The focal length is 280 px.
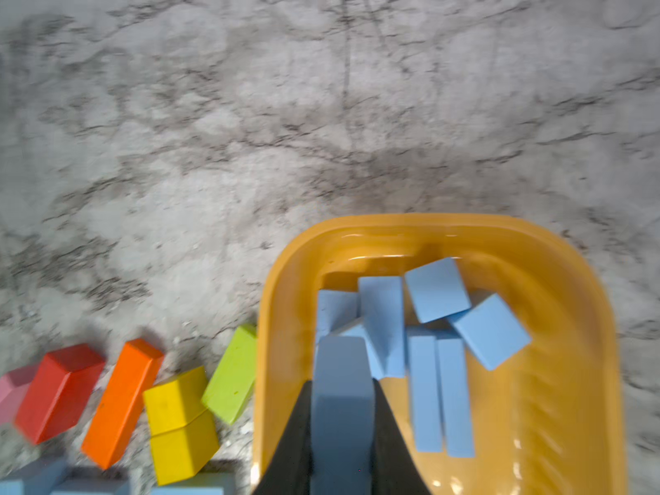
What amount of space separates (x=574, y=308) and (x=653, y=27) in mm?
200

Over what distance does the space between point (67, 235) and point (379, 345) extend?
1.009 feet

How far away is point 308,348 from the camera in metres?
0.203

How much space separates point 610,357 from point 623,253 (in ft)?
0.322

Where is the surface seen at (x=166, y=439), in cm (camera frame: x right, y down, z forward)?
(-11.4, 12.5, 20.2)

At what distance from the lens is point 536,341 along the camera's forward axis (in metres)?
0.165

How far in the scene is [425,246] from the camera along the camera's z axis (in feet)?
0.608

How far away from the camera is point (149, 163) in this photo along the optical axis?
0.854 feet

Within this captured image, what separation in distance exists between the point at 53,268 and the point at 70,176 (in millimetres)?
85

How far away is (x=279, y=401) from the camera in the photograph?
0.165 meters

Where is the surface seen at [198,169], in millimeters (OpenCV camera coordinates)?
(-115, -64, 248)

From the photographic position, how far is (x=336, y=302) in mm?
194

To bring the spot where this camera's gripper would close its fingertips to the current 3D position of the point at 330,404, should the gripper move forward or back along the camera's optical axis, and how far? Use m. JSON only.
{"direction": "back", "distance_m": 0.027}

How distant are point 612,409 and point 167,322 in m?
0.289

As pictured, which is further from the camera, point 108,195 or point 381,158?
point 108,195

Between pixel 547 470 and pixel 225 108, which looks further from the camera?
pixel 225 108

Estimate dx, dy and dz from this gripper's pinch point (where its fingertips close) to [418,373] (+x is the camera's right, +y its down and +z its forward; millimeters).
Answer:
(48, 21, 67)

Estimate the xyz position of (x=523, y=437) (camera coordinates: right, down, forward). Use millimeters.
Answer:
(122, 111, 172)

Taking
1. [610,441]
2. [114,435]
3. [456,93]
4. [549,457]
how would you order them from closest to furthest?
[610,441]
[549,457]
[456,93]
[114,435]

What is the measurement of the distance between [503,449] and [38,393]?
0.345m

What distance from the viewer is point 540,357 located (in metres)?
0.160

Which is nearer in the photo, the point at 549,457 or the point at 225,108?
the point at 549,457

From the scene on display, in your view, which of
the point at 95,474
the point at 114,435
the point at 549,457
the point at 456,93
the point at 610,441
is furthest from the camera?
the point at 95,474

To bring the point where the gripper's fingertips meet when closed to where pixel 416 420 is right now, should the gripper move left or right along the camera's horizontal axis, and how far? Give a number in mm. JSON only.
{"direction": "right", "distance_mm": 46}

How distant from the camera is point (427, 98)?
206 mm

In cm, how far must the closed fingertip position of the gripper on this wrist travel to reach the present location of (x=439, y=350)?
8.9

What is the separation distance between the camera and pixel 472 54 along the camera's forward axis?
7.89 inches
